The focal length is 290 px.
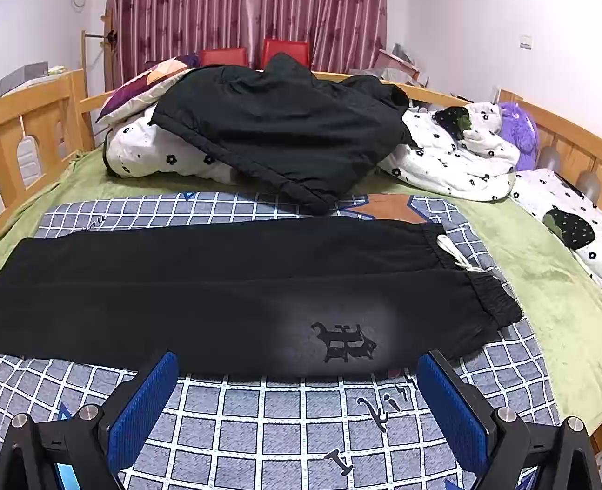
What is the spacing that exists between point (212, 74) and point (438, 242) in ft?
2.039

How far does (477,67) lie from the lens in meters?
1.241

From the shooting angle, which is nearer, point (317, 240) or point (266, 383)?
point (266, 383)

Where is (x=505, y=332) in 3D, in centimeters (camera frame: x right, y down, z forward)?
(30.3, 12.1, 33.1)

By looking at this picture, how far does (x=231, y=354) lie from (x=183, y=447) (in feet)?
0.376

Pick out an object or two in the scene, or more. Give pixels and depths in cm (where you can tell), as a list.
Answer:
- checkered blanket [274, 438]: 22.7 cm
- dark emblem [344, 342]: 30.2 cm
- black jacket [283, 125]: 53.7 cm
- flowered pillow [581, 228]

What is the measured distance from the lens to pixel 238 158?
538 mm

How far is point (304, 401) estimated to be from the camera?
0.855 feet

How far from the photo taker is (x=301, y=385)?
279 millimetres

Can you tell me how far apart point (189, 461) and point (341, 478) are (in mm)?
143

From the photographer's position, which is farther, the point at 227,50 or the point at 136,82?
the point at 227,50

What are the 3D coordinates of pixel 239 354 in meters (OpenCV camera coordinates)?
(-0.066, 0.115, 0.285)

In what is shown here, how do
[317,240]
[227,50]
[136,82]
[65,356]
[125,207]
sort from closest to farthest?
[65,356]
[317,240]
[125,207]
[136,82]
[227,50]

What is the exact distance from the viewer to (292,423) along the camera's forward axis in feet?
0.789

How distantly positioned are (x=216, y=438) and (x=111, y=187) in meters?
0.724

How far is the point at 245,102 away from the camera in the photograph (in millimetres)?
552

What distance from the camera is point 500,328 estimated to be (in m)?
0.306

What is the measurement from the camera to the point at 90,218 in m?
0.512
